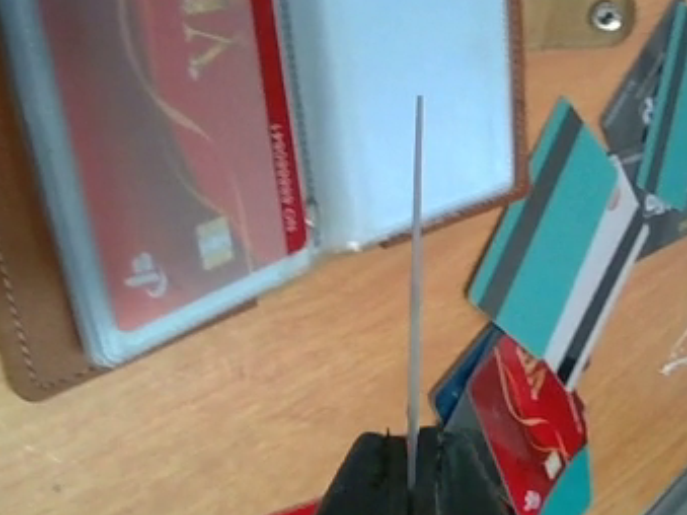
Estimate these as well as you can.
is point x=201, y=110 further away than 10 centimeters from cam yes
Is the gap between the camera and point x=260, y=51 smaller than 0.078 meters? no
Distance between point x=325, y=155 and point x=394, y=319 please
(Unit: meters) 0.068
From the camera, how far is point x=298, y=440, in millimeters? 230
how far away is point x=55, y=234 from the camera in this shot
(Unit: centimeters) 16.0
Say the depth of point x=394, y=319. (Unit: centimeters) 24.6
